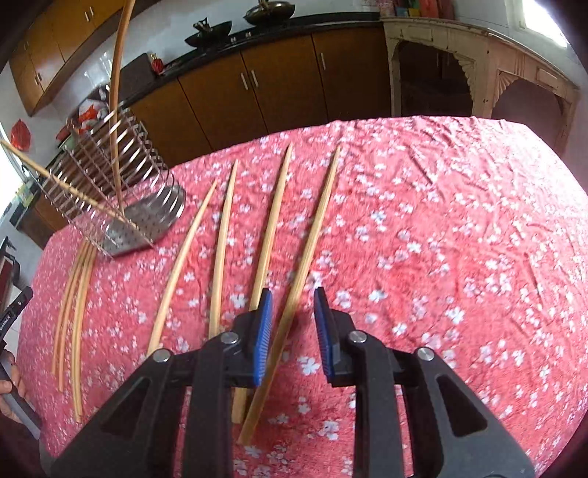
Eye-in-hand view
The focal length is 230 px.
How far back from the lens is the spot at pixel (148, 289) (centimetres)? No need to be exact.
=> 17 centimetres
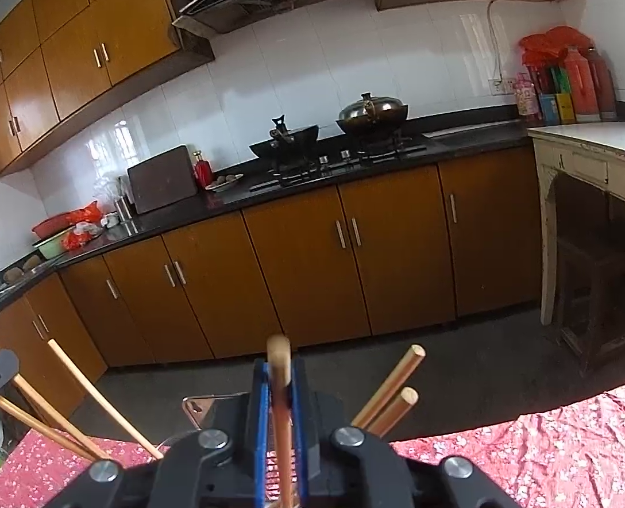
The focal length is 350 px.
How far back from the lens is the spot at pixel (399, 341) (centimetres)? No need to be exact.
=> 145 centimetres
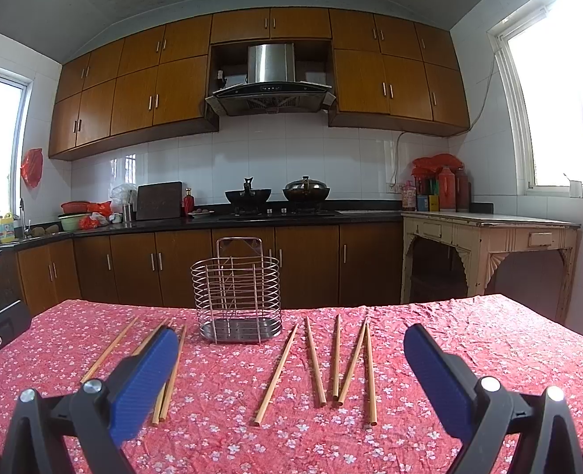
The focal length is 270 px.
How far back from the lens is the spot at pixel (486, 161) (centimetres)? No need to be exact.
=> 156 centimetres
